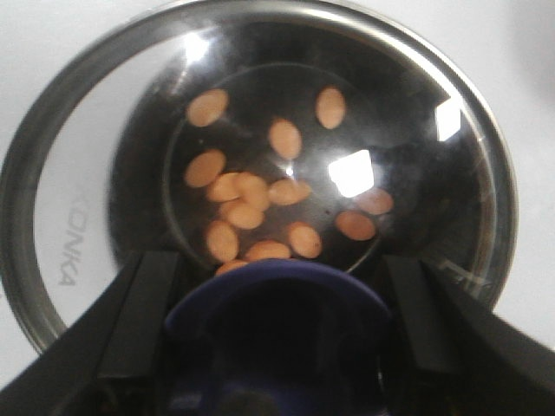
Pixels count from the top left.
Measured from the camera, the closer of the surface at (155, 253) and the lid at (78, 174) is the surface at (155, 253).
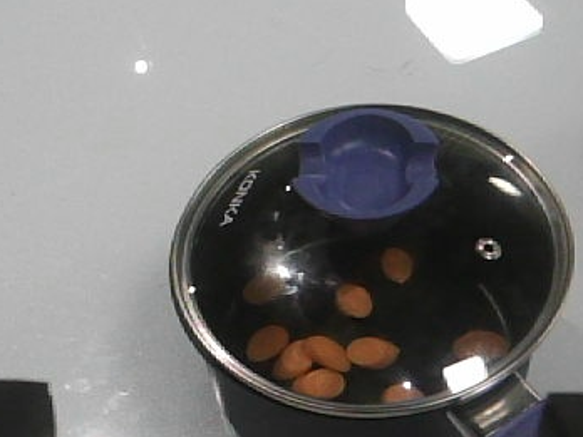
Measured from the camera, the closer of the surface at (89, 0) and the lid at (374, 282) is the lid at (374, 282).
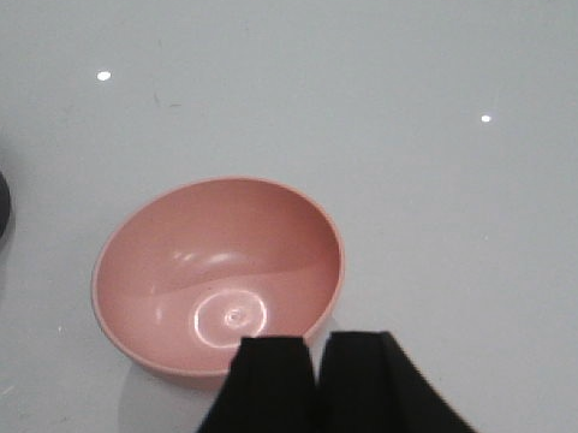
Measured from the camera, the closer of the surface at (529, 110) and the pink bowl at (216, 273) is the pink bowl at (216, 273).
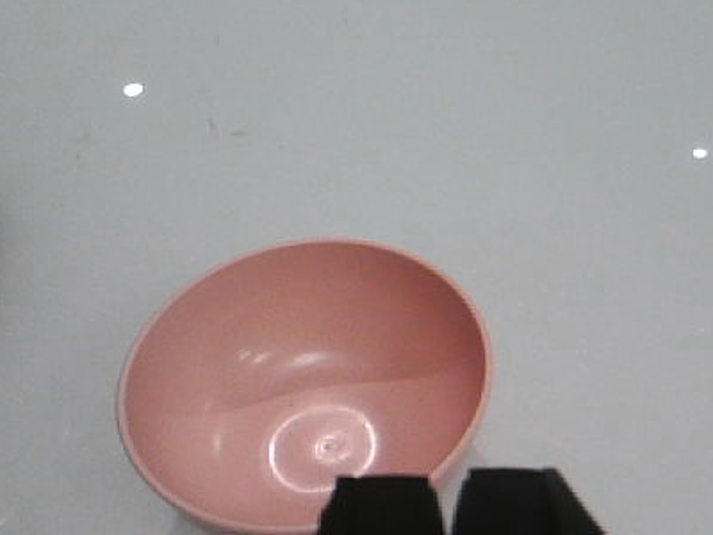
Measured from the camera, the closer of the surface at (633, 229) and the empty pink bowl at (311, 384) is the empty pink bowl at (311, 384).
